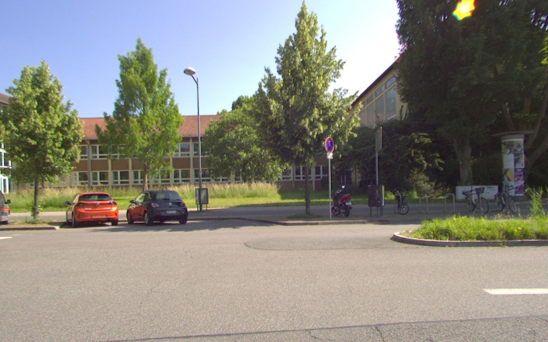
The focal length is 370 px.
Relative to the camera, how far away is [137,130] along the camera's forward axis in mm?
31286

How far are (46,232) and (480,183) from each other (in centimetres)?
2658

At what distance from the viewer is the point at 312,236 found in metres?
9.99

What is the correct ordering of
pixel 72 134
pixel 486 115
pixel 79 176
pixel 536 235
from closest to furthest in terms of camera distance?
1. pixel 536 235
2. pixel 72 134
3. pixel 486 115
4. pixel 79 176

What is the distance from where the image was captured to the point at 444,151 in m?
30.1

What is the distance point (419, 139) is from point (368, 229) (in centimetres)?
2094

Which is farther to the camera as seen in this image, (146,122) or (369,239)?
(146,122)

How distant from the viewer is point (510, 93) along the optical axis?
2127 centimetres

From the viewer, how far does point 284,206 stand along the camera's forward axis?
23.4m

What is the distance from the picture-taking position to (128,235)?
11539mm

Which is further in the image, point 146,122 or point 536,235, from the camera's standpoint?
point 146,122

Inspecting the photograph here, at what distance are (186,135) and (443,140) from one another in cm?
3486

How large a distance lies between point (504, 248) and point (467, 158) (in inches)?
776

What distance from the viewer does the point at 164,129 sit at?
34852 mm

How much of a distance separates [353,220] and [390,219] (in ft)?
5.36

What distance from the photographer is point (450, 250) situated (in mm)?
7121

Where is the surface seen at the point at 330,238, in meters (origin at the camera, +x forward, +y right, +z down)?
(9.25, 1.42, 1.65)

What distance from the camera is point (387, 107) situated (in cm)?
3798

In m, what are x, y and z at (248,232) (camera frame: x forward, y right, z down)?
(11.69, -0.82, 1.89)

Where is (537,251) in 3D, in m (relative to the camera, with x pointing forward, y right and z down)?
(6.93, 4.95, 1.47)

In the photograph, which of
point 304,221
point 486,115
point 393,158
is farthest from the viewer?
point 393,158

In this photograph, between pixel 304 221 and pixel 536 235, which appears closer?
pixel 536 235

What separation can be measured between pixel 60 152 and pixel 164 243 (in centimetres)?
941
